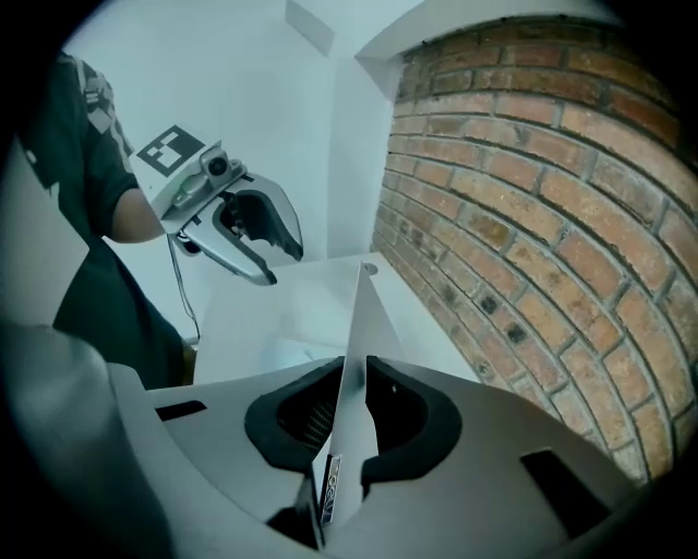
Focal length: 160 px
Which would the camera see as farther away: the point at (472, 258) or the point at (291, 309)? point at (291, 309)
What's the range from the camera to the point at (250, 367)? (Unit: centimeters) 29.6
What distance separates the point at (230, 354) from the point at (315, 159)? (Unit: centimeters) 59.3
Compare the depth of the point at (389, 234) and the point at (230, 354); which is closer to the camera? point at (230, 354)
